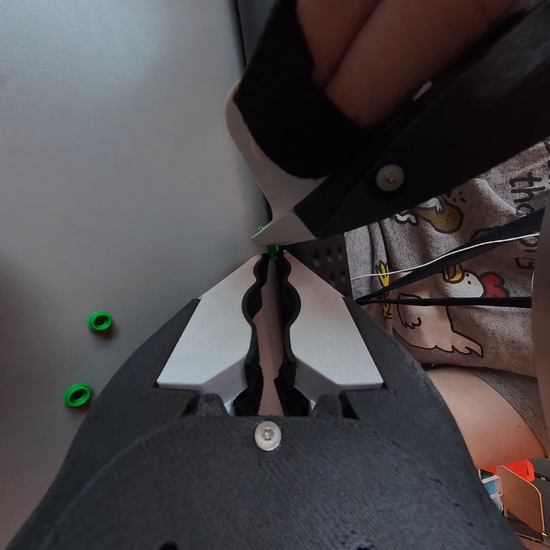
I need to know which of the spot at pixel (x=549, y=147) and the spot at pixel (x=4, y=366) is farther from the camera. Tell me briefly.
Answer:
The spot at pixel (x=549, y=147) is the farther one.
Distance of the spot at pixel (x=117, y=336) from the lens? No need to be exact. Tell me briefly.
Answer:
Maybe 10 centimeters.
Camera-to-spot at pixel (x=497, y=483) range? No need to be exact. Tell me briefly.
Answer:
I'd say 176 centimeters.
Need depth of the spot at pixel (x=30, y=58) from the camera. No need to be exact. Tell me briefly.
Answer:
Somewhere near 9 centimeters.
